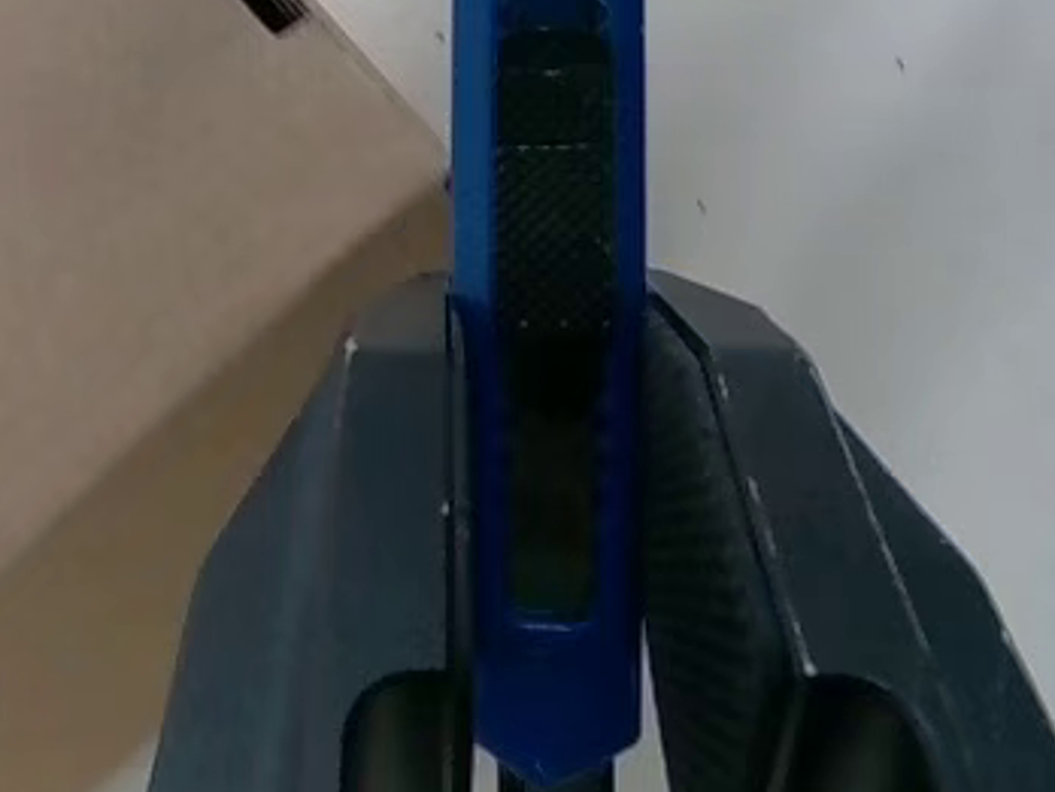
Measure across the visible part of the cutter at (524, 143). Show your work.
Actual span ≈ 1.5 cm
Edges: (453, 143), (644, 144)
Span in the image = √((644 − 453)² + (144 − 143)²) = 191 px
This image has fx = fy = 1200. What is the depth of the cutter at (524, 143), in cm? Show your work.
Depth = focal length × actual span ÷ span in the image = 1200 × 1.5 ÷ 191 = 9.4 cm
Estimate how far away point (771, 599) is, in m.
0.061
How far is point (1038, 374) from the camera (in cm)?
15.4
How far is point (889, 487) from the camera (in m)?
0.068
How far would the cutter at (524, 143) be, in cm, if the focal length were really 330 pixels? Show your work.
Depth = focal length × actual span ÷ span in the image = 330 × 1.5 ÷ 191 = 2.6 cm
